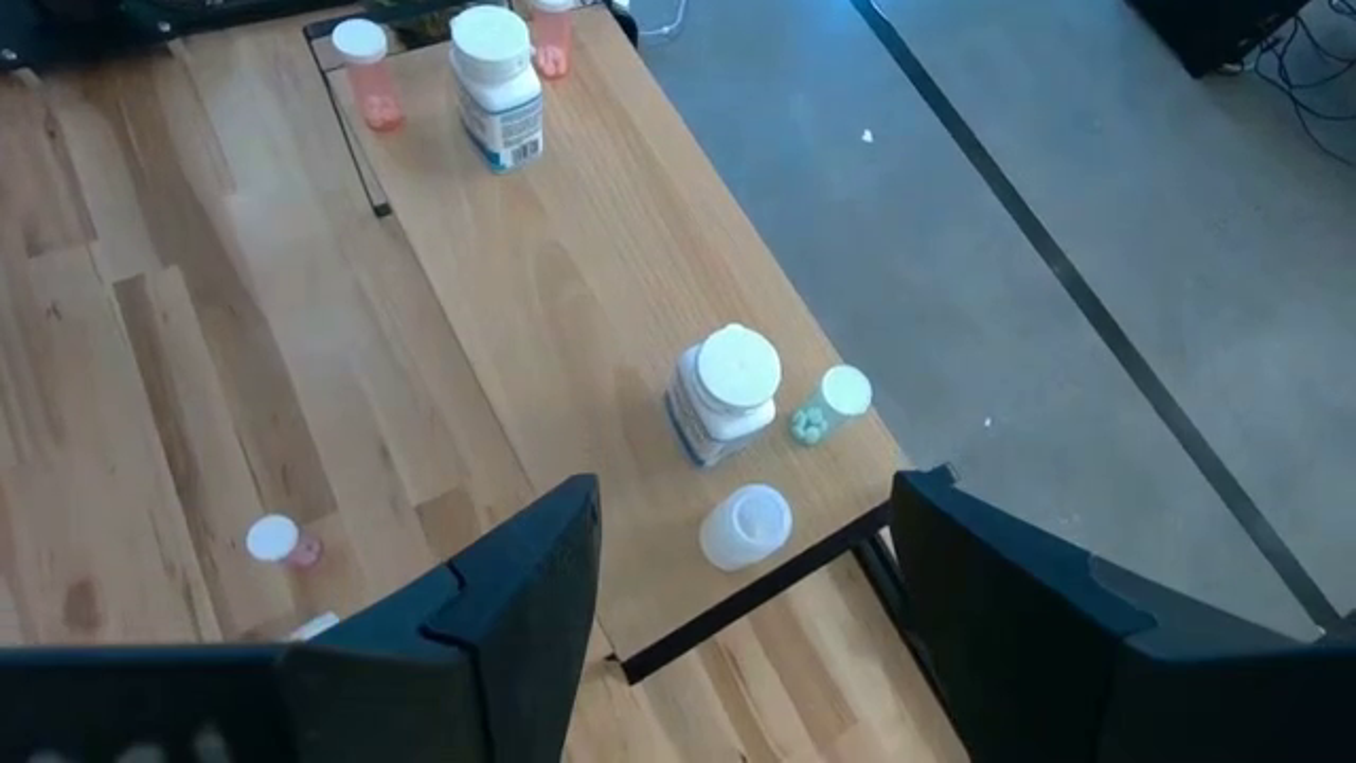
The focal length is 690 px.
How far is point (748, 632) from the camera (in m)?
0.497
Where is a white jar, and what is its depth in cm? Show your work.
Location: (492, 45)
Endpoints: (461, 95), (536, 80)
Size in the image = √((536 - 461)² + (95 - 80)²) = 76 px
Physical size ≈ 4.2 cm
Distance from the camera = focal length × physical size / size in the image = 690 × 4.2 / 76 = 38.1 cm
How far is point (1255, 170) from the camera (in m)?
2.129
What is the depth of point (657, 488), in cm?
36.9
